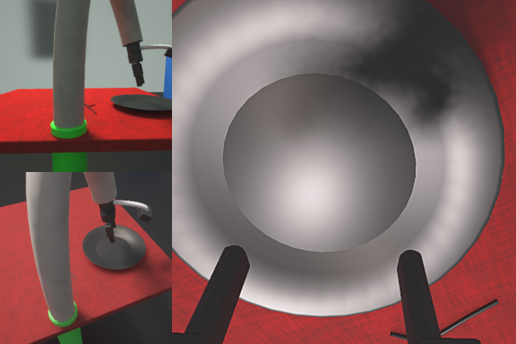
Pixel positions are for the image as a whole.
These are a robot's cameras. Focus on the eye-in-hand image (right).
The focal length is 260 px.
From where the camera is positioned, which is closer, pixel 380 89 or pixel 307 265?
pixel 380 89

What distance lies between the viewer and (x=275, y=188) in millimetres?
206

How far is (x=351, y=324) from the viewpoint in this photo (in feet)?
0.88

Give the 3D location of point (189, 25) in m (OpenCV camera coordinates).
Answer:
(-0.084, -0.080, 0.147)

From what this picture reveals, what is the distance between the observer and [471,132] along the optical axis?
169 mm

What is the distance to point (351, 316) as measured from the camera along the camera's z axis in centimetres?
26.4

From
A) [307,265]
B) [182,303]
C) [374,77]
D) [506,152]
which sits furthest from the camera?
[182,303]

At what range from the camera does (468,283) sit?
242 mm

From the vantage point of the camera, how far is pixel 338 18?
0.15 metres

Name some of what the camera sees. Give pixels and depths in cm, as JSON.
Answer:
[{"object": "plate", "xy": [315, 145], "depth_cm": 19.1}]

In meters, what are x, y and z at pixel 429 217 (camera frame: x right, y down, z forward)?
(0.067, 0.035, 0.204)

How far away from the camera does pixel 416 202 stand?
204 millimetres

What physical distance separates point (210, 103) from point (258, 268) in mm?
136

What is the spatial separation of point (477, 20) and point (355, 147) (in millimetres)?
110

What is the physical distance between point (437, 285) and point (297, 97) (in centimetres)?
20.6

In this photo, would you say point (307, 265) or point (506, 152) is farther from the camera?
point (307, 265)

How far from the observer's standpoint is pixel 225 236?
0.22m
